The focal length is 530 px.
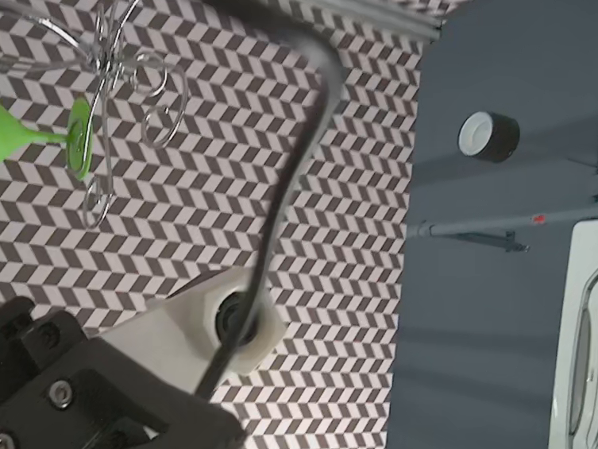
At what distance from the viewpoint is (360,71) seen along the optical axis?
1.009 metres

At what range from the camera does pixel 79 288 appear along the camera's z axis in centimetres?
70.5

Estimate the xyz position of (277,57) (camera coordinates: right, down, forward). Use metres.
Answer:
(-0.043, -0.246, 0.918)

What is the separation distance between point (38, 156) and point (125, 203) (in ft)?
0.449

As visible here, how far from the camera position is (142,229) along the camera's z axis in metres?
0.768

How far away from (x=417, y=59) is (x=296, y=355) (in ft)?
1.824

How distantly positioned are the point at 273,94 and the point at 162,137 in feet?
0.675

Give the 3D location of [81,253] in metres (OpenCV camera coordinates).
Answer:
(-0.308, 0.040, 0.714)

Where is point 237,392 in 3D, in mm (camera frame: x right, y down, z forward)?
(-99, 254, 822)

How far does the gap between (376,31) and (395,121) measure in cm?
15.0

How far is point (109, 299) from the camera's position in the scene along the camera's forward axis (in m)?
0.726

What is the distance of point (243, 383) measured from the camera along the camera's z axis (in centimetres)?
82.9

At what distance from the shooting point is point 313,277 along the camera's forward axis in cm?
91.6

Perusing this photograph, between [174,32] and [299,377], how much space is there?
544mm

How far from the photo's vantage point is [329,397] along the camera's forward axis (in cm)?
90.8

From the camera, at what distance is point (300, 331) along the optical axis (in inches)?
35.14

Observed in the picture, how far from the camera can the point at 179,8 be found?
833 millimetres
